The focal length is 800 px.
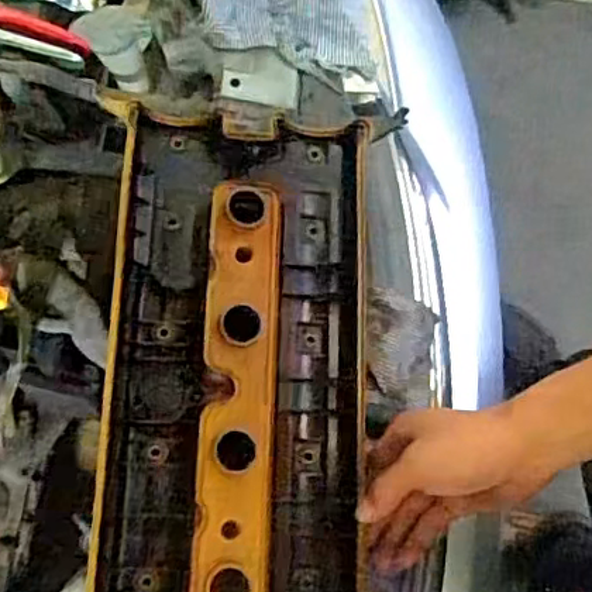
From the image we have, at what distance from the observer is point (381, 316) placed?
0.713 m

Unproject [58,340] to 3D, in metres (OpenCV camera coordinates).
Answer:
(-0.290, 0.054, 0.984)

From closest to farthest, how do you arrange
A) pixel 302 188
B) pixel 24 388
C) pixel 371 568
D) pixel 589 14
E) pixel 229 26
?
pixel 371 568
pixel 302 188
pixel 229 26
pixel 24 388
pixel 589 14

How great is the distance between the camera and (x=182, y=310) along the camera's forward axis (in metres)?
0.639

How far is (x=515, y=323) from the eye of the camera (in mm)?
1446

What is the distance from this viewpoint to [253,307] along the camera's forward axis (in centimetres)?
61.8

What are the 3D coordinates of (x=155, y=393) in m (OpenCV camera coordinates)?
(-0.109, 0.076, 0.624)

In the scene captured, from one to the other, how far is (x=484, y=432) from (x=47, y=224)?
647mm

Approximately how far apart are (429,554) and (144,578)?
0.682ft

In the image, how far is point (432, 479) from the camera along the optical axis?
0.521 m

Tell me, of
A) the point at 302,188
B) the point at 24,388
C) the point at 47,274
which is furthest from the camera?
the point at 24,388

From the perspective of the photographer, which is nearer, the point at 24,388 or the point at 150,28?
the point at 150,28

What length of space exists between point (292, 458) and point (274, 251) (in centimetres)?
16.2

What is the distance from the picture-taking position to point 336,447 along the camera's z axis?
626 mm

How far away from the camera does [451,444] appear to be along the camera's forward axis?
0.524 meters

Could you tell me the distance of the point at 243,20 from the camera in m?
0.756

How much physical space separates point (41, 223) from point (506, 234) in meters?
0.928

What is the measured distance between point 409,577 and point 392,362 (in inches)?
7.62

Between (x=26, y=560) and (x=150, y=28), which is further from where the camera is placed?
(x=26, y=560)

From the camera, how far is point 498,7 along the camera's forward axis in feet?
5.500

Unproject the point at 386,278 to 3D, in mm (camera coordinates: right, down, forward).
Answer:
(83, -16, 723)

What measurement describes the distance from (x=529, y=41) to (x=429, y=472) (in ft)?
4.496

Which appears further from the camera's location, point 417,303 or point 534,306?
point 534,306
